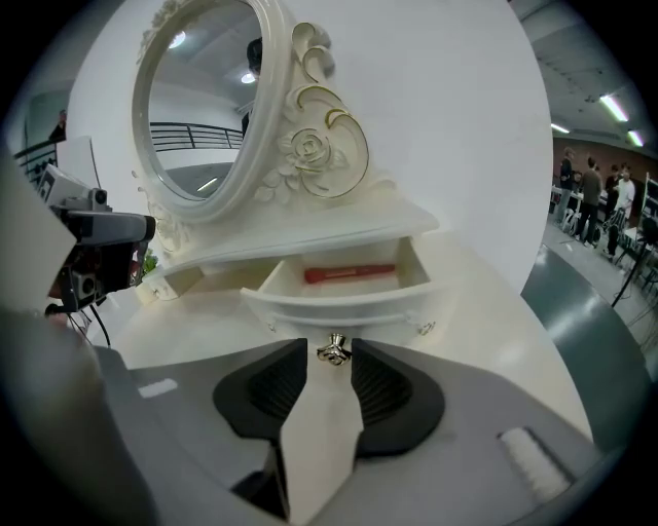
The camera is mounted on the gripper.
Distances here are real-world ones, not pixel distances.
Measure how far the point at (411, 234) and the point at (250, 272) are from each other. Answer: 13.2 in
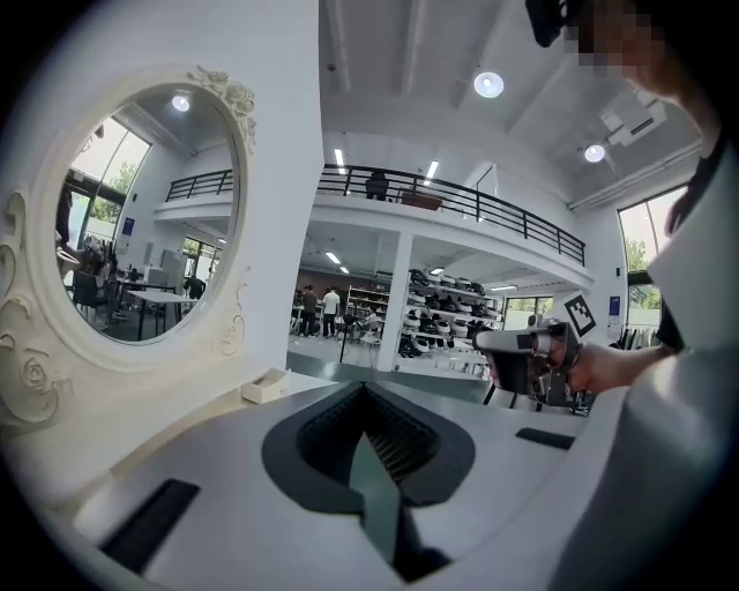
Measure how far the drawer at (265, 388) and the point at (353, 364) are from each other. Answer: 109.5 in
